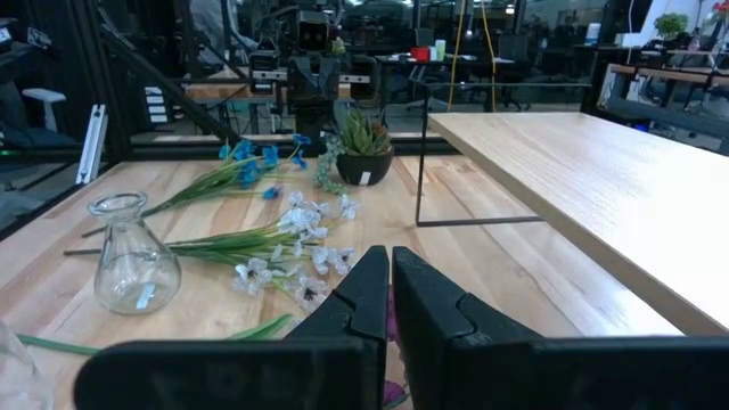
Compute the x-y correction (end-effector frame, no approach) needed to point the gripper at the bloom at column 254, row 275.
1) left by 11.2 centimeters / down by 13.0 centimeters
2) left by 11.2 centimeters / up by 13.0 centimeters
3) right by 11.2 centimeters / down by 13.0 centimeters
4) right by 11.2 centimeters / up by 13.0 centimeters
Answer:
1
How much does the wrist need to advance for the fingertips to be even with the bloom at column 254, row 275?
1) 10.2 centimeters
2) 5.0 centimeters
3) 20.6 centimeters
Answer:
3
